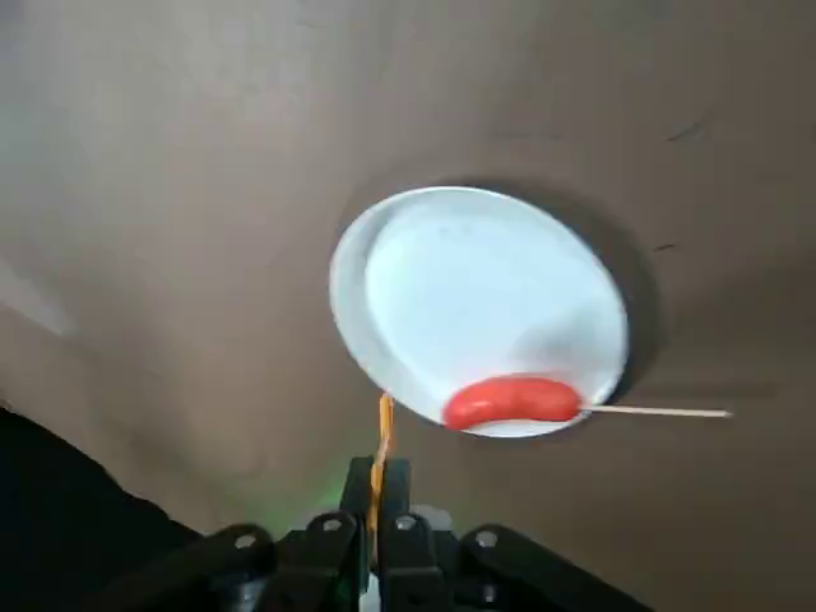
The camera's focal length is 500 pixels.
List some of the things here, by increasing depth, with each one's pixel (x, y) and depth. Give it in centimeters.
white plate: [436, 292]; 31.3 cm
red sausage: [500, 398]; 31.4 cm

